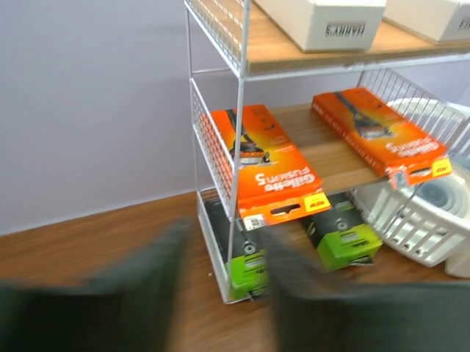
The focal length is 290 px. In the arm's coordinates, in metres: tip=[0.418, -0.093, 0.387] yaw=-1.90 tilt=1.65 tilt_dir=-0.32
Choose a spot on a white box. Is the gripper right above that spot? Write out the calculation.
White box: at (319, 25)
Spot straight below the gripper: below the picture
Offset right in the picture ≈ 0.062 m
Offset up in the picture ≈ 0.130 m
Picture right, in the arm's axes = (cos(yaw), sin(yaw)) = (cos(-1.90), sin(-1.90)) = (-0.323, -0.946)
Picture up, in the arm's axes = (-sin(yaw), cos(yaw)) = (0.946, -0.323)
Move = offset right × picture right + offset up × picture up = 0.062 × (-0.323, -0.946) + 0.130 × (0.946, -0.323) = (0.103, -0.101) m
New position = tip + move = (0.418, -0.093) + (0.103, -0.101) = (0.521, -0.194) m
Distance to move = √(0.103² + (-0.101)²) = 0.144 m
Lined up (within 0.02 m)? 0.144 ≥ 0.02, so no
